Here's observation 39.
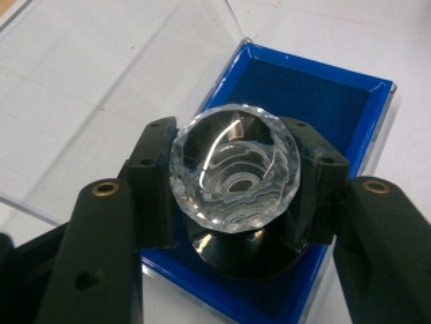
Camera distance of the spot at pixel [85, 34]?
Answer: 0.225 metres
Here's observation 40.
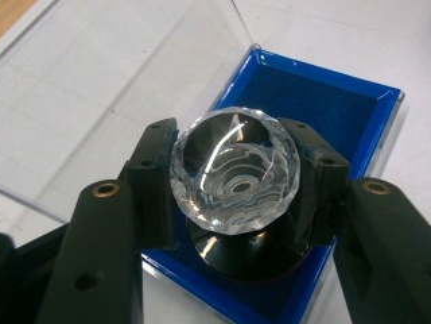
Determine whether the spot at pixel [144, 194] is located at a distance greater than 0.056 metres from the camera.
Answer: yes
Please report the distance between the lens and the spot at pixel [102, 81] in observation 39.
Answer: 0.200 metres
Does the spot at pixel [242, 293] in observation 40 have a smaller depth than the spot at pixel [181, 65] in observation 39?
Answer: yes
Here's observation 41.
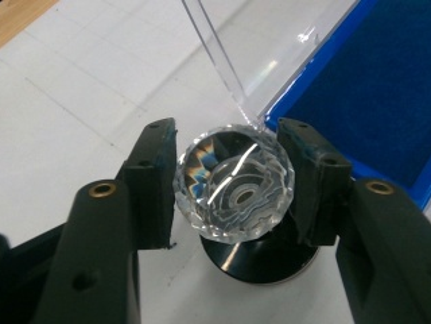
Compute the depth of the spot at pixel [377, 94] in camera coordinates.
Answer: 0.151 metres
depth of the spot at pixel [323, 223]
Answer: 0.086 metres
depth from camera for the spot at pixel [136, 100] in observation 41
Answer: 0.192 metres
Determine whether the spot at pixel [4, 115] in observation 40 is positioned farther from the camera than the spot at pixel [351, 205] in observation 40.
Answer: yes
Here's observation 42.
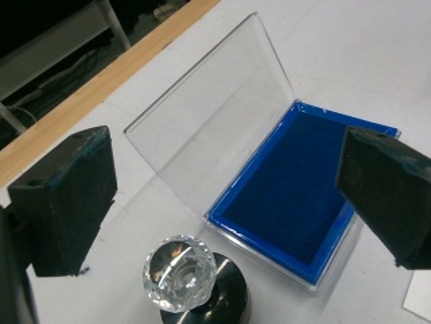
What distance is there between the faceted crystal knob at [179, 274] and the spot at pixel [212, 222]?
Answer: 0.074 metres
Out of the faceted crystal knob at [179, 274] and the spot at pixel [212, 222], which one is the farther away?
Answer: the spot at pixel [212, 222]
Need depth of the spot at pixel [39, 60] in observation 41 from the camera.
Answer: 0.225 metres
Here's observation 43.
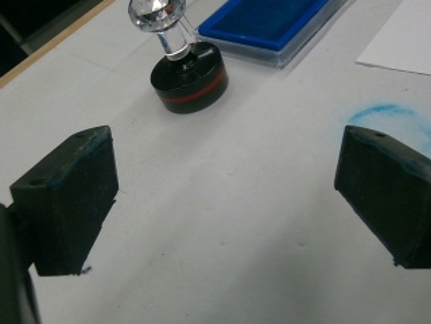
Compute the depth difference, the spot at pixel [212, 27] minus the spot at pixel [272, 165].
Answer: 0.079 metres
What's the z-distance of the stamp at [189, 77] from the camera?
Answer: 0.191 metres
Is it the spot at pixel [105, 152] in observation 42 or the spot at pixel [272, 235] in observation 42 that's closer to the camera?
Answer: the spot at pixel [105, 152] in observation 42
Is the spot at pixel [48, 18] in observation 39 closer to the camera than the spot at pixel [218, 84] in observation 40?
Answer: no
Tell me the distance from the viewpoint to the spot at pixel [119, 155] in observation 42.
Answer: 0.291 metres
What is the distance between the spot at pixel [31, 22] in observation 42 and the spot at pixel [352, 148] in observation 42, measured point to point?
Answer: 1.708 metres
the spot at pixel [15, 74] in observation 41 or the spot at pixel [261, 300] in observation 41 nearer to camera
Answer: the spot at pixel [261, 300] in observation 41
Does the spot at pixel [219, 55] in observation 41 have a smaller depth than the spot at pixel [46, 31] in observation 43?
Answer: yes
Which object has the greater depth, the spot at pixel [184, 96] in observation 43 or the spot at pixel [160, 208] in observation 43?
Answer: the spot at pixel [184, 96] in observation 43
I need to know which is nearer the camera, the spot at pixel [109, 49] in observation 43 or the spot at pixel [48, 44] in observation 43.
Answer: the spot at pixel [109, 49] in observation 43
